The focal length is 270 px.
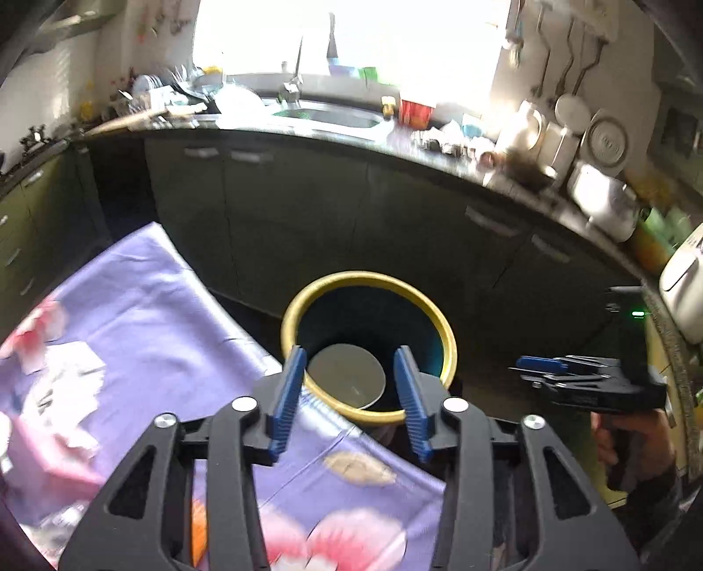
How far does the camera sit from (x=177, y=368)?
0.715ft

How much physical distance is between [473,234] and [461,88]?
2.228ft

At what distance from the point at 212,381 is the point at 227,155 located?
639 mm

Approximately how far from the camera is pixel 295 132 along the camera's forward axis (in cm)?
54.4

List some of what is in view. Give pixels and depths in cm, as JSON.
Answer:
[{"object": "bin", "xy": [368, 281], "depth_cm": 42.4}, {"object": "table", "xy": [145, 308], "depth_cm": 25.2}]

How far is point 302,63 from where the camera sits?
0.740 metres

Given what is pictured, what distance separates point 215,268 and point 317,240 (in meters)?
0.502

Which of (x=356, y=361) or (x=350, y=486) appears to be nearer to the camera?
(x=350, y=486)

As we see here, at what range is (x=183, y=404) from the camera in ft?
0.642

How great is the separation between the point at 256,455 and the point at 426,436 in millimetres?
51

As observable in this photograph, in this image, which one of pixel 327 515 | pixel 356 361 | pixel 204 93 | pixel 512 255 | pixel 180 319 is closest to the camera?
pixel 327 515

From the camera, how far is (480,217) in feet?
1.811

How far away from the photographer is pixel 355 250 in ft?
2.392

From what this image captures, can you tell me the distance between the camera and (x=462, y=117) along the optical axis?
0.819 m

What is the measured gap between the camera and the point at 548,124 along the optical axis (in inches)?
25.11

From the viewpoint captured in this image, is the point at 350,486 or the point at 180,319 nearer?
the point at 350,486

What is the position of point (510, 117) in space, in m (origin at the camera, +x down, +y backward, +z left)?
(-0.654, -0.744, -0.619)

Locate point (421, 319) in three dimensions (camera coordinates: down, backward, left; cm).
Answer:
(4.9, -41.0, -11.3)
